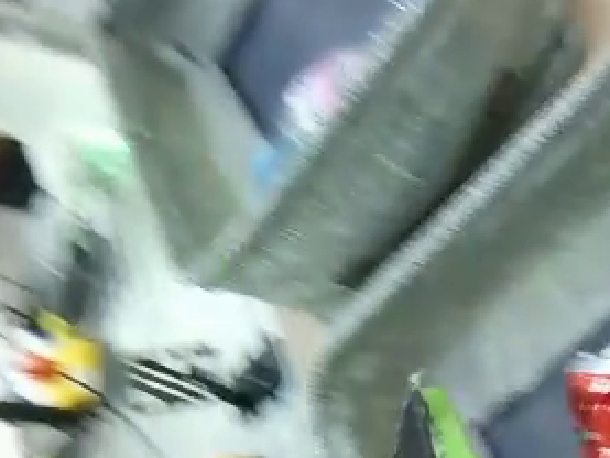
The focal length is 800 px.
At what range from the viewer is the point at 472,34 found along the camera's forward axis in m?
0.32

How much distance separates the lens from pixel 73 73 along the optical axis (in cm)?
90.6

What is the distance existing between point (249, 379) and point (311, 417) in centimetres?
39.1

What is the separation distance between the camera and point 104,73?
1.665 ft

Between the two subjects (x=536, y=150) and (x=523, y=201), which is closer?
(x=536, y=150)

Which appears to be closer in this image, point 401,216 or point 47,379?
point 401,216

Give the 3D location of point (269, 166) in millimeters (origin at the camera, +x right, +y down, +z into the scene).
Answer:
(-22, -39, 500)

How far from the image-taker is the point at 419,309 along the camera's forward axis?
34.8 centimetres

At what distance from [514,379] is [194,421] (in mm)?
513

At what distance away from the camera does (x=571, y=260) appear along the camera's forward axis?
0.33 meters

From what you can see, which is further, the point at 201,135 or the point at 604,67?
the point at 201,135

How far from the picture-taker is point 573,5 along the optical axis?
0.37m

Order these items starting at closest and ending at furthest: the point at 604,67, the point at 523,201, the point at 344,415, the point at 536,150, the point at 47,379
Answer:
the point at 604,67 < the point at 536,150 < the point at 523,201 < the point at 344,415 < the point at 47,379

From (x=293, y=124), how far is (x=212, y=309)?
1.286 ft

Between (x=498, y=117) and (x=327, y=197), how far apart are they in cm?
8.8

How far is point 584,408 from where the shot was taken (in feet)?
0.92

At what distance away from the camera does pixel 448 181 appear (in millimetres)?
365

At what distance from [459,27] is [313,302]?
16.1cm

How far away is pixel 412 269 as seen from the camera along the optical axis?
315mm

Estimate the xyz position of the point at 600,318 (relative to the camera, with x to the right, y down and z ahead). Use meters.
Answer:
(0.126, 0.038, 0.324)

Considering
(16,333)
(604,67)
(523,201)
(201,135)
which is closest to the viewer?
(604,67)

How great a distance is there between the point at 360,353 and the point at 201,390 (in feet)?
1.28

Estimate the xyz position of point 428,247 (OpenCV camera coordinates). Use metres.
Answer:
(0.048, 0.007, 0.308)
